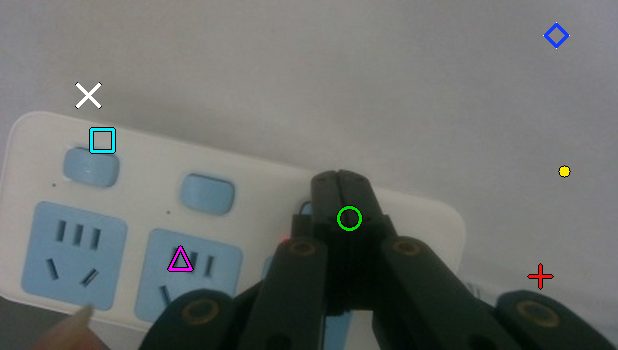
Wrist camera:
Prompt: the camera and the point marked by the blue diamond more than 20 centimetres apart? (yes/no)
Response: no

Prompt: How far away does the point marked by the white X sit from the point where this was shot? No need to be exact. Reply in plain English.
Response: Maybe 14 centimetres.

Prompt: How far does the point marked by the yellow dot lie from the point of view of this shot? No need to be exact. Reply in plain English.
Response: It's roughly 14 centimetres from the lens.

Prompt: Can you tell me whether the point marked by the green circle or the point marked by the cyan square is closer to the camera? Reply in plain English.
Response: The point marked by the green circle.

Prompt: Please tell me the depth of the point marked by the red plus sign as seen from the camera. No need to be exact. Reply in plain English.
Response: Estimated at 14 centimetres.

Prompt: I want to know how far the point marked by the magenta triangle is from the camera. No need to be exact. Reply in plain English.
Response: It's roughly 11 centimetres from the lens.

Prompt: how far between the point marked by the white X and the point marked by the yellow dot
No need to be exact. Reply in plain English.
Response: Best guess: 21 centimetres.

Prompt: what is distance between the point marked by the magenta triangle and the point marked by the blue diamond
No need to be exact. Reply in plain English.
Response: 18 centimetres

